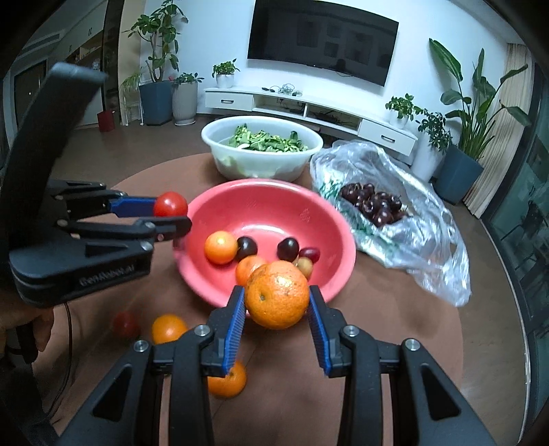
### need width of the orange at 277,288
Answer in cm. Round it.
Probably around 3 cm.

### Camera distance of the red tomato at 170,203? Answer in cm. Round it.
16 cm.

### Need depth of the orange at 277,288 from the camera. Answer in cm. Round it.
10 cm from the camera.

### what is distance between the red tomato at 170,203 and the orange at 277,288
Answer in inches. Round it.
Best guess: 5 in.

